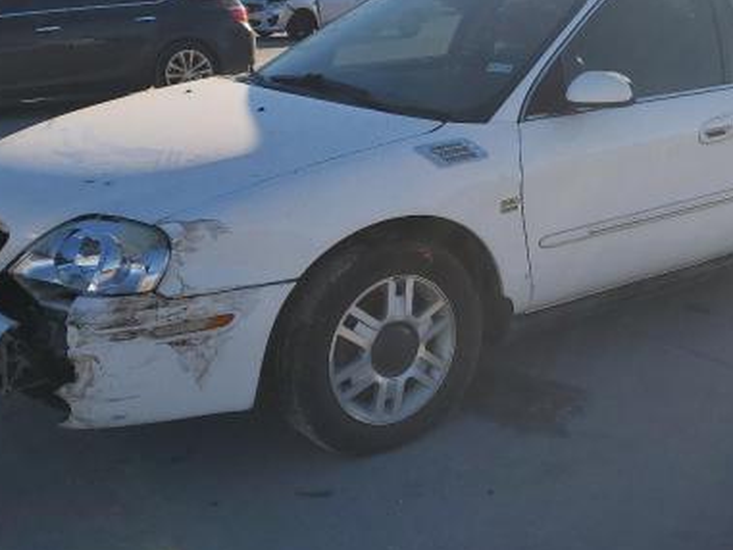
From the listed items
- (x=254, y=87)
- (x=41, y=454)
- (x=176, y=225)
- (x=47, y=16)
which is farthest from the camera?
(x=47, y=16)

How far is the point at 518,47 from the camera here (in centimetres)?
365

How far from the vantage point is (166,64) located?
33.2 ft

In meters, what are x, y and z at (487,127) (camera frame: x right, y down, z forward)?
(0.41, -0.50, 3.37)

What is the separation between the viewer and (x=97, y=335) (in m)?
2.81

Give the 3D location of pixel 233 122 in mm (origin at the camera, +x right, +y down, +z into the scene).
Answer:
(-469, -543, 3540)

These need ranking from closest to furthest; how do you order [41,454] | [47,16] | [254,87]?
[41,454]
[254,87]
[47,16]

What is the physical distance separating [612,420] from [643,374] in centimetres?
42

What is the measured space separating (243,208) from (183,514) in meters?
0.96

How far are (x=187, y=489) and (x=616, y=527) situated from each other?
134 centimetres

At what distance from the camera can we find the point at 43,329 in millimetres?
2923

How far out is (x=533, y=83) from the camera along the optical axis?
11.4 ft

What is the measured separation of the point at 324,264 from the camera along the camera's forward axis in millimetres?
3061

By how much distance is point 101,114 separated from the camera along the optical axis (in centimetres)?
393

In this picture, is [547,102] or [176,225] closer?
[176,225]

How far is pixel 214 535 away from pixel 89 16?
25.4ft

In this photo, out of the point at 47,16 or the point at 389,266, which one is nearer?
the point at 389,266

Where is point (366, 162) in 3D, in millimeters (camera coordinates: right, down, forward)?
(1, -354, 3119)

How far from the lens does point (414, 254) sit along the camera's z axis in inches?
127

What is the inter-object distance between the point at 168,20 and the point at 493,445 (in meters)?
7.77

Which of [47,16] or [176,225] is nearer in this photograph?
[176,225]

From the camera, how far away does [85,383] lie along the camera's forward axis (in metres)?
2.86

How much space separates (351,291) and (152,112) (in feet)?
4.10
